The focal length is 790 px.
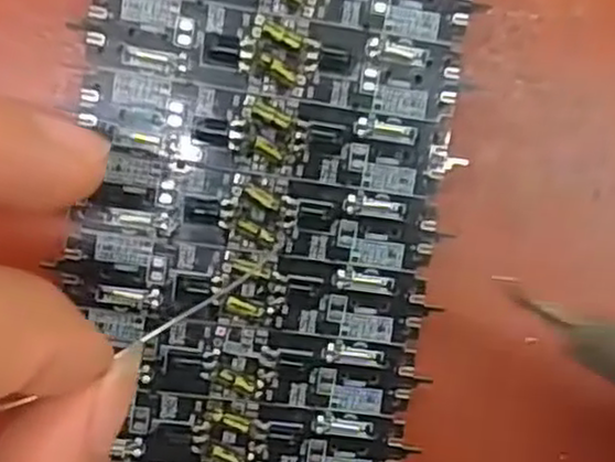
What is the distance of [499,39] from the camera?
0.168 meters

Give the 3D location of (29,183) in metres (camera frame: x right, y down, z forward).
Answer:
(-0.035, -0.006, 0.102)

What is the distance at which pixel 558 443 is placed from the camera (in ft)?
0.573

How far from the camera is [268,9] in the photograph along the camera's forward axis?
161mm

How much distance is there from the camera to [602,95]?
0.560ft

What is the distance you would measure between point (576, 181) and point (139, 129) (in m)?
0.094

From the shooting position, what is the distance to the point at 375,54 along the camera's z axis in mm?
163

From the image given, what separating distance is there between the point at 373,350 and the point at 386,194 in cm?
3.3

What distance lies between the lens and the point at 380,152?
0.540ft

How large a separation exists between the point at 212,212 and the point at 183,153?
0.013 m

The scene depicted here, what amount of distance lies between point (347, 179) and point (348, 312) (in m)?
0.028

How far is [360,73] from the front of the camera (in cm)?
16.3

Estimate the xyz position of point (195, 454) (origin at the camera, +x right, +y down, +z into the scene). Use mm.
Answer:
(-24, 48, 165)

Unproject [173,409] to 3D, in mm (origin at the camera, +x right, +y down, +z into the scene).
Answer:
(-28, 38, 165)

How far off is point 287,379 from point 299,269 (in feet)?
0.078

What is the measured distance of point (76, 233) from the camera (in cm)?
16.1

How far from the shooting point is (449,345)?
0.169 meters

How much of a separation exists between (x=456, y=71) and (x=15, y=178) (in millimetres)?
96
